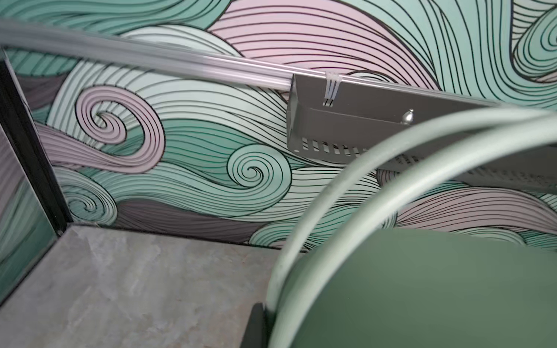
I'm trying to figure out how much farther back the surface at [241, 261] is than the surface at [58, 6]. Any idea in mm? Number only.
212
I want to know how far the surface at [490, 13] is from the camera. (in mm) Number only.
368
Give the depth of the surface at [157, 154] relative to the camera. (in mm) Number only.
503
Tell me the distance from the viewpoint to the surface at [215, 159]. (in mm) Number only.
511
Guess how far the surface at [6, 200] is from the lens. (in mm) Number only.
455
